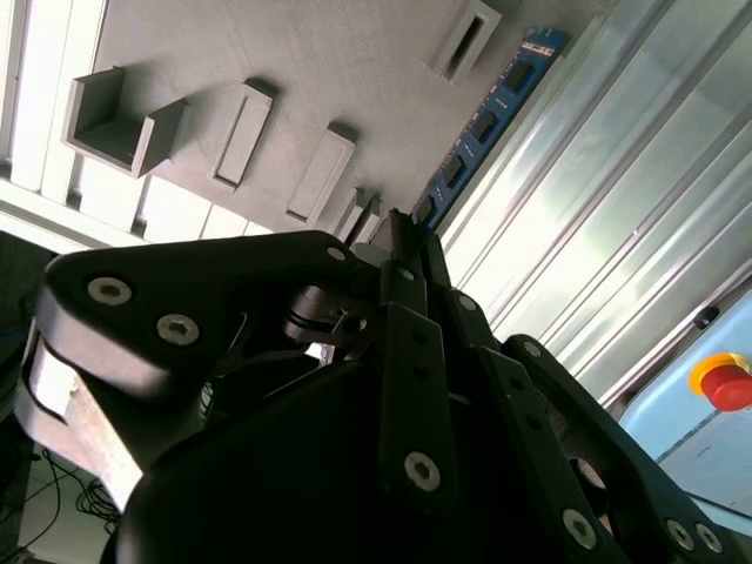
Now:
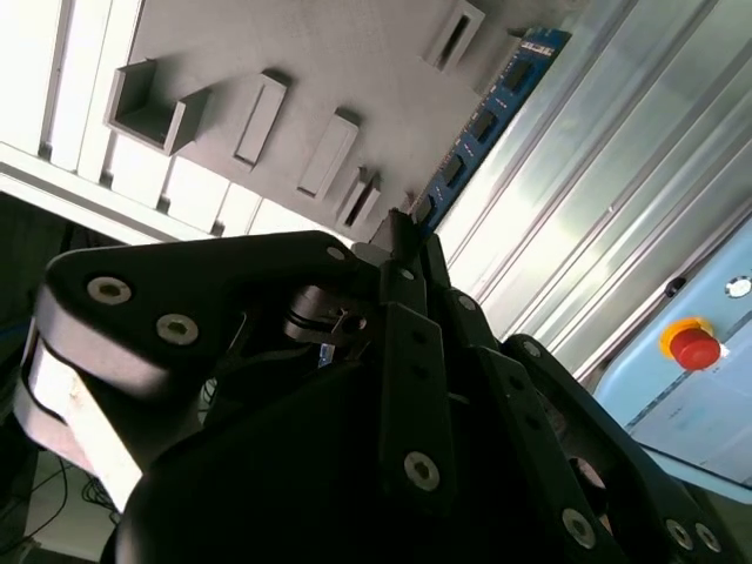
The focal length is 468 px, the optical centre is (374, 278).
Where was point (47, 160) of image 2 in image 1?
[7, 178]
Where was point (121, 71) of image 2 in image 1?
[79, 81]
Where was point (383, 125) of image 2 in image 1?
[383, 141]
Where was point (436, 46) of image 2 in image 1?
[444, 52]
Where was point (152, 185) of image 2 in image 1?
[125, 206]
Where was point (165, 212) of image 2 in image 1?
[140, 235]
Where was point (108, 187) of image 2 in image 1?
[76, 208]
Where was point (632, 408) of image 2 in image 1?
[656, 447]
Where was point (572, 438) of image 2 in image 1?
on the gripper
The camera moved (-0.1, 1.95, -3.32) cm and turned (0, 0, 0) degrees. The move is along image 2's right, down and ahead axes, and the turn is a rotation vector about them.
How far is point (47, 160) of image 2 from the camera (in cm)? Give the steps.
Match in image 1: (7, 178)
Lens distortion: small
Without the rotation = (7, 178) rotated by (0, 0, 0) degrees = (7, 178)
Disparity in x = 7 - 47 = -40 px
Pixels from centre = 7 - 374 = -367 px
Depth = (focal length * move right - pixels from centre * move ahead) / disparity = (468 * (-0.1) - (-367) * (-3.32)) / (-40) = (-46.8 - 1218.44) / (-40) = -1265.24 / (-40) = 31.6 cm
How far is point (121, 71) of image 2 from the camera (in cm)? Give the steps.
Match in image 1: (79, 81)
Lens distortion: small
Without the rotation = (79, 81) rotated by (0, 0, 0) degrees = (79, 81)
Disparity in x = 79 - 121 = -42 px
Pixels from centre = 79 - 374 = -295 px
Depth = (focal length * move right - pixels from centre * move ahead) / disparity = (468 * (-0.1) - (-295) * (-3.32)) / (-42) = (-46.8 - 979.4) / (-42) = -1026.2 / (-42) = 24.4 cm
